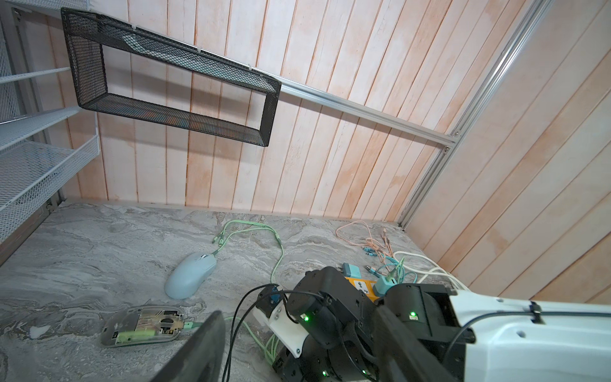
Report the depth value at the wireless mouse @ (198,265).
(1) 29.6 cm (2) 64.7 cm (3) 43.7 cm (4) 20.0 cm
=> 3
width of the wireless mouse @ (198,265)?
(1) 5.5 cm (2) 8.8 cm
=> 1
